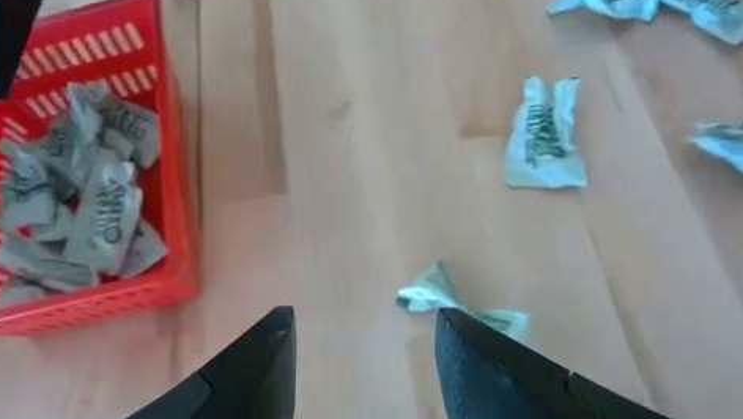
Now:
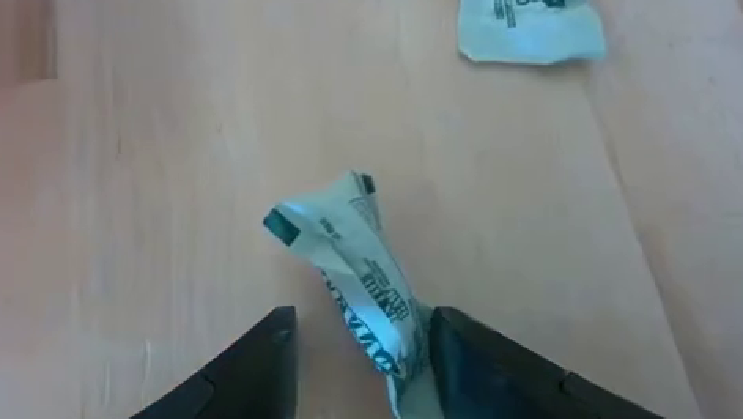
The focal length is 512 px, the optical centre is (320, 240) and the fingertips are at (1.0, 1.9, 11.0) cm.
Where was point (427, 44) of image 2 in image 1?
[487, 177]
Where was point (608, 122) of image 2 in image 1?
[590, 220]
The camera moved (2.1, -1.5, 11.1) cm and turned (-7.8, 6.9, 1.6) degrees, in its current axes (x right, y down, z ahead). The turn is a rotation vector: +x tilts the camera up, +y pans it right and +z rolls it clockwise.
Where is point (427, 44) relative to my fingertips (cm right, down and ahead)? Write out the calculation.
In image 1: (487, 177)
Lens distortion: small
With the camera's turn undone = (487, 177) rotated by (7.8, -6.9, -1.6) degrees = (422, 104)
Parallax in y = 104 − 44 = 60 px
Pixels from centre = 104 − 240 = -136 px
Depth = (focal length × move down − pixels from centre × move ahead) ÷ parallax = (512 × (-1.5) − (-136) × 11.1) ÷ 60 = (-768 − (-1509.6)) ÷ 60 = 741.6 ÷ 60 = 12.4 cm
Right of the camera = (x − centre x) × depth ÷ focal length = (427 − 320) × 12.4 ÷ 512 = 2.6 cm
Down from the camera = (y − centre y) × depth ÷ focal length = (44 − 240) × 12.4 ÷ 512 = -4.7 cm
Offset = (right, down, depth) − fingertips = (2.6, -4.7, 12.4) − (1.0, 1.9, 11.0) = (1.6, -6.6, 1.4) cm
Between the fingers? no
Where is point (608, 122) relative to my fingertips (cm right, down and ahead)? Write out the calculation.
In image 1: (590, 220)
Lens distortion: small
With the camera's turn undone = (590, 220) rotated by (7.8, -6.9, -1.6) degrees = (517, 146)
Parallax in x = 517 − 608 = -91 px
Pixels from centre = 517 − 320 = 197 px
Depth = (focal length × move right − pixels from centre × move ahead) ÷ parallax = (512 × 2.1 − 197 × 11.1) ÷ (-91) = (1075.2 − 2186.7) ÷ (-91) = -1111.5 ÷ (-91) = 12.2 cm
Right of the camera = (x − centre x) × depth ÷ focal length = (608 − 320) × 12.2 ÷ 512 = 6.9 cm
Down from the camera = (y − centre y) × depth ÷ focal length = (122 − 240) × 12.2 ÷ 512 = -2.8 cm
Offset = (right, down, depth) − fingertips = (6.9, -2.8, 12.2) − (1.0, 1.9, 11.0) = (5.9, -4.7, 1.2) cm
Between the fingers? no
